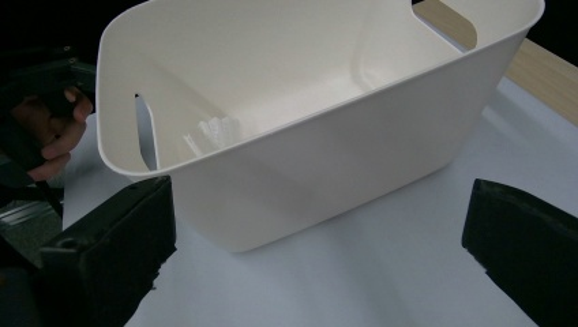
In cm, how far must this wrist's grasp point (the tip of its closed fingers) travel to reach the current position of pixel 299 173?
6.8

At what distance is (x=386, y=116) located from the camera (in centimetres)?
16.7

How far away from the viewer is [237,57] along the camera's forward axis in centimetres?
30.2

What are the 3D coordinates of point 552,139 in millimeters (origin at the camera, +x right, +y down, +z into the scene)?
(248, -23, 275)

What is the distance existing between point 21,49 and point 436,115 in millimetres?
328

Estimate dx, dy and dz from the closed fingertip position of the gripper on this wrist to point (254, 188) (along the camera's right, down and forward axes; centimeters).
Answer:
(-2.9, 0.6, 6.4)

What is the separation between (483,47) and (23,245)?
4.544ft

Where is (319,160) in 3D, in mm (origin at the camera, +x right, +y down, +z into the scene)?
(19, -3, 176)

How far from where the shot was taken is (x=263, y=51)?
1.014 feet

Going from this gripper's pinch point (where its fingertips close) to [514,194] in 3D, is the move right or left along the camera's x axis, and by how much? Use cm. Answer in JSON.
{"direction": "right", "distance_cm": 4.3}

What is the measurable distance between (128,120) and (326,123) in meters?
0.138

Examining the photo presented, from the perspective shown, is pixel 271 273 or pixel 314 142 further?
pixel 271 273

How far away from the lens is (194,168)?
0.469 feet

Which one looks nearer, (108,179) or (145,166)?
(145,166)

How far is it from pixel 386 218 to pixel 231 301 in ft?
0.489

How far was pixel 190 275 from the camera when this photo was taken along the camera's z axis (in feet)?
0.849

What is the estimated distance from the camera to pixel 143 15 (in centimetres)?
23.9

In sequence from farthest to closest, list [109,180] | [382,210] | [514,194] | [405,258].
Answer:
[109,180] → [382,210] → [405,258] → [514,194]

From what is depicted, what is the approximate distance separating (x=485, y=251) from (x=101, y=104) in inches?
7.84

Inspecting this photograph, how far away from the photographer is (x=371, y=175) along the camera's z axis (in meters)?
0.219

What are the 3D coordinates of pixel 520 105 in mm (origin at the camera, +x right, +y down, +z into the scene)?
(239, -60, 301)

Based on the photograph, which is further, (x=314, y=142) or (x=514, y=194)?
(x=314, y=142)

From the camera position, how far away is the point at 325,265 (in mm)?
246

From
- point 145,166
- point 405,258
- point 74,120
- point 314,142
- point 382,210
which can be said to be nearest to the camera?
point 314,142

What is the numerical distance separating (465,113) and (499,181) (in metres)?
0.102

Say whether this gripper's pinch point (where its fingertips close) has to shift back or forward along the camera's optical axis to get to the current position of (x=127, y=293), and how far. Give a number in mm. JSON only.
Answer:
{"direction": "back", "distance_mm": 47}

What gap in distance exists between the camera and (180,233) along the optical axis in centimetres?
28.3
